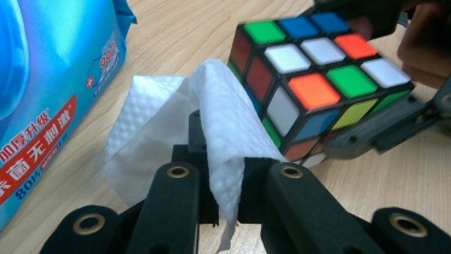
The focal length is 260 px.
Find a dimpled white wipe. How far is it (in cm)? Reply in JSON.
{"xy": [152, 117], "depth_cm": 10.1}
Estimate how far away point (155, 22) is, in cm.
23.5
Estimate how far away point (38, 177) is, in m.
0.120
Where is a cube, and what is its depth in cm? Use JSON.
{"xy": [318, 78], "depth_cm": 10.1}
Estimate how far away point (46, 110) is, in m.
0.111
